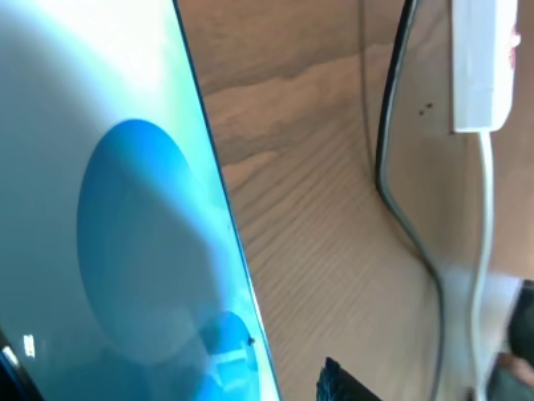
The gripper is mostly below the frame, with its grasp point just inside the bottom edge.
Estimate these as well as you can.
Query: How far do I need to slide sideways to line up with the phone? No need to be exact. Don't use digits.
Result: thirty-one millimetres left
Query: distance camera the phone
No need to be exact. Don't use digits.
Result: seventy-one millimetres
